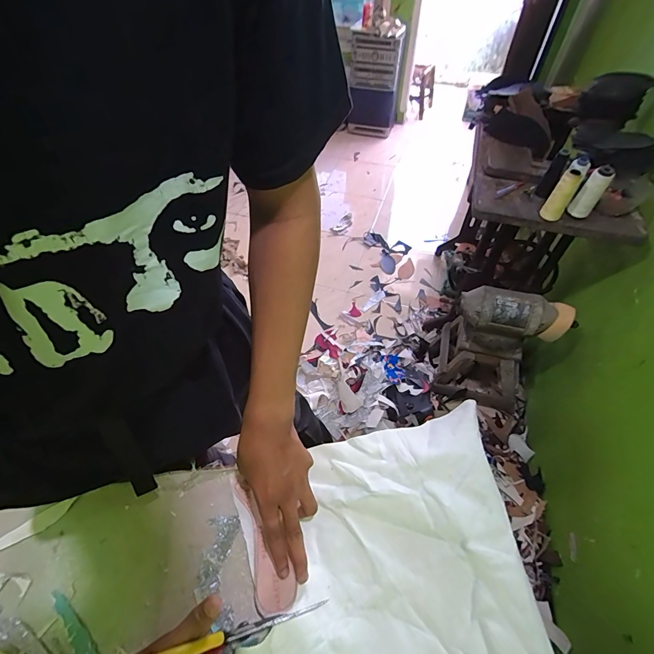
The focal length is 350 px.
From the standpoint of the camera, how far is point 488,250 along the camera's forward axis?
1189mm

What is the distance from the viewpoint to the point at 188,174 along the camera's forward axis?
23.1 centimetres

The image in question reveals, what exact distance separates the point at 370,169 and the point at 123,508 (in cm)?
253.0

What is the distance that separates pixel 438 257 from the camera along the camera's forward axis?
72.40 inches

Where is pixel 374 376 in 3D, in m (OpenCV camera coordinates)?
(0.190, 0.197, 1.394)

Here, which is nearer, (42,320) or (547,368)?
(42,320)

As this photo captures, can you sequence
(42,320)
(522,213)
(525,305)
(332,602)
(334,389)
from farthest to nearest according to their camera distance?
(334,389)
(525,305)
(522,213)
(332,602)
(42,320)

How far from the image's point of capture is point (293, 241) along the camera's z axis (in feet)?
1.15

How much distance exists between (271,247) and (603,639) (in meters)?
0.98

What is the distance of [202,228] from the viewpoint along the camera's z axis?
25.9 centimetres

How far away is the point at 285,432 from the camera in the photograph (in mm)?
412

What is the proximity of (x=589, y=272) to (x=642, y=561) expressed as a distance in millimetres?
798

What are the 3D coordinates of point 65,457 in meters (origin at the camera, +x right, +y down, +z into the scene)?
(-0.263, 0.131, 0.351)

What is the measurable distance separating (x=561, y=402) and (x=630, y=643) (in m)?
0.61

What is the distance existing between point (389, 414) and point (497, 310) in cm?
54.7

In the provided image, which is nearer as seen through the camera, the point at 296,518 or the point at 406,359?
the point at 296,518

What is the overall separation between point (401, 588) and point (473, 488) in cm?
15.3

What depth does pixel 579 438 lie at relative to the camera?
3.231 feet

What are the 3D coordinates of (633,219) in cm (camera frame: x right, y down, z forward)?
(72.2, -25.3, 82.1)

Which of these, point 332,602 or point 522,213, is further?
point 522,213

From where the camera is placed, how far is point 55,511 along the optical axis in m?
0.47

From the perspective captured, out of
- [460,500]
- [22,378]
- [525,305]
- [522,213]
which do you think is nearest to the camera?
[22,378]

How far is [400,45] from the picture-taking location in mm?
2185
